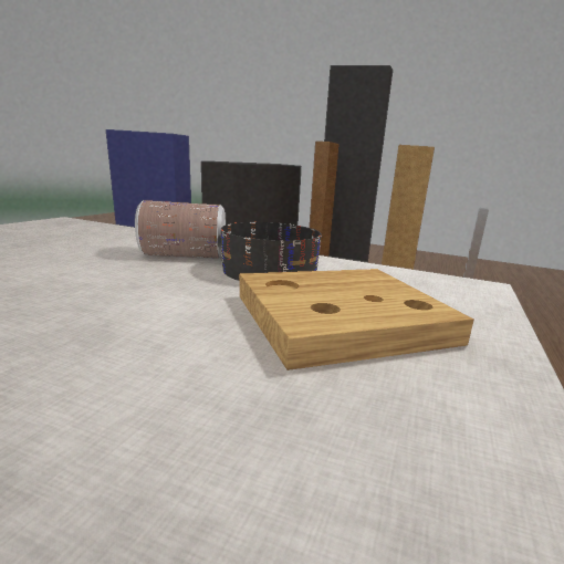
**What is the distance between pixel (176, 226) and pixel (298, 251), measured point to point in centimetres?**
17.4 centimeters

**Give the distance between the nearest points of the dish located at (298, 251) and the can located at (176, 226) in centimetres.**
0.9 centimeters

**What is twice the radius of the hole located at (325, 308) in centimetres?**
2.6 centimeters

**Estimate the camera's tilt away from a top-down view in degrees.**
73 degrees

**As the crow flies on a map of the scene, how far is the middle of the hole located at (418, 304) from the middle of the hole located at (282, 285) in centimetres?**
13.1 centimeters

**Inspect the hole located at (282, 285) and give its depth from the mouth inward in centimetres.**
0.5 centimeters

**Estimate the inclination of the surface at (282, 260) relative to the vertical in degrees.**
2 degrees

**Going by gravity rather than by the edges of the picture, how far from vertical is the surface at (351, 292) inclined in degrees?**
90 degrees

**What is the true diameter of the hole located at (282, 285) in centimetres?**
3.3 centimeters

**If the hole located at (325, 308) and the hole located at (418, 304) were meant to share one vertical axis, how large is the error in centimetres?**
9.0 centimeters

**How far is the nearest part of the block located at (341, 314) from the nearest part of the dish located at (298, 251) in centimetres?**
2.8 centimeters

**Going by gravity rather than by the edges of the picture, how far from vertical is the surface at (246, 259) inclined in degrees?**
2 degrees

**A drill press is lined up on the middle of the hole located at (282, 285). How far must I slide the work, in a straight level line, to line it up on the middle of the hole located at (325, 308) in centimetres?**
6.9 centimeters

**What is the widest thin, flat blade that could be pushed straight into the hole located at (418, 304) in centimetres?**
2.6 centimeters

